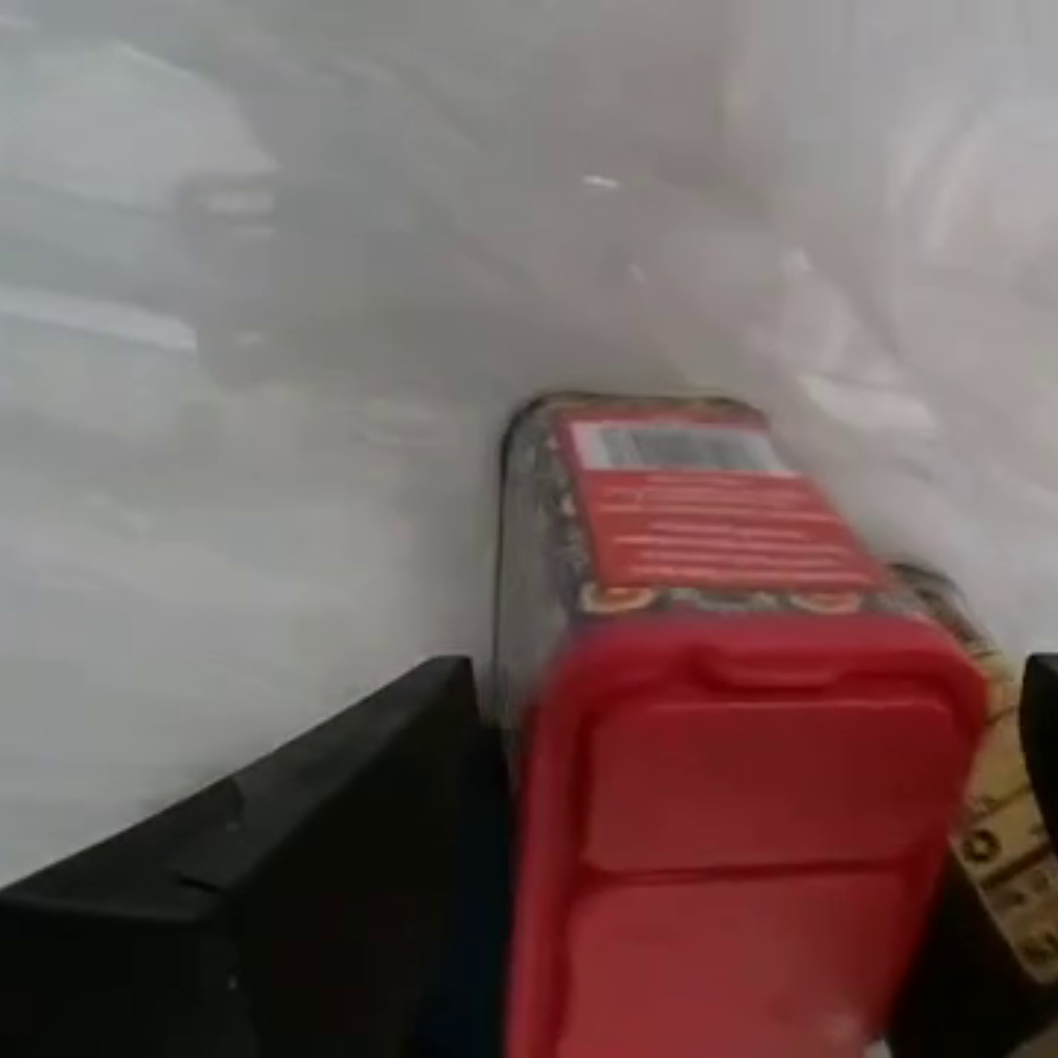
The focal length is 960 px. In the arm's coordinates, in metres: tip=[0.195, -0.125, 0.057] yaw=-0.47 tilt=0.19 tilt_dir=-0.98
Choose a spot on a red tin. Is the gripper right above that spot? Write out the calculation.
Red tin: pixel (721, 677)
Going straight down, the gripper lands at: (758, 696)
Gap right in the picture ≈ -0.008 m
Gap up in the picture ≈ 0.014 m
Picture right, in the arm's axes = (cos(yaw), sin(yaw)) = (cos(-0.47), sin(-0.47)) = (0.892, -0.453)
Picture up, in the arm's axes = (-sin(yaw), cos(yaw)) = (0.453, 0.892)
Move = gap right * picture right + gap up * picture up = -0.008 * (0.892, -0.453) + 0.014 * (0.453, 0.892) = (-0.001, 0.016) m
Goal = tip + move = (0.195, -0.125) + (-0.001, 0.016) = (0.194, -0.109) m
Length of the move = sqrt((-0.001)^2 + 0.016^2) = 0.016 m
Lined up (within 0.02 m)? 0.016 < 0.02, so yes
